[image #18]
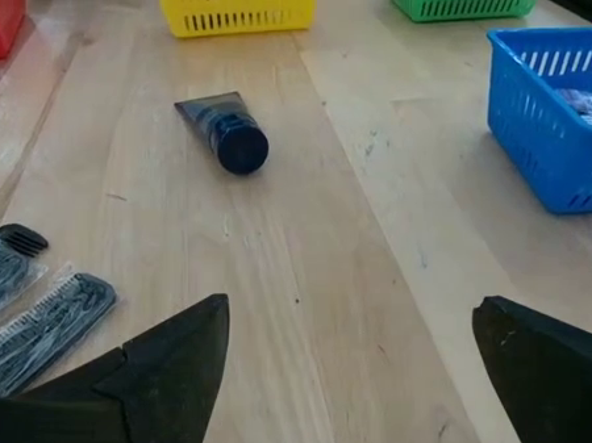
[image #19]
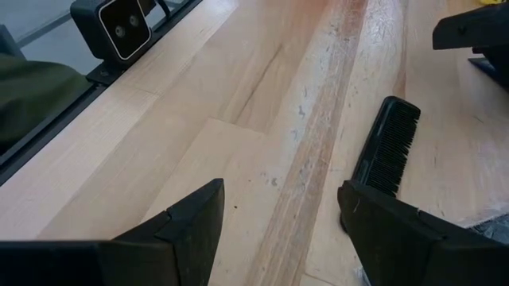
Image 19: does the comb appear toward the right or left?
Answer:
right
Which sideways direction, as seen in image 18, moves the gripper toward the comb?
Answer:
left
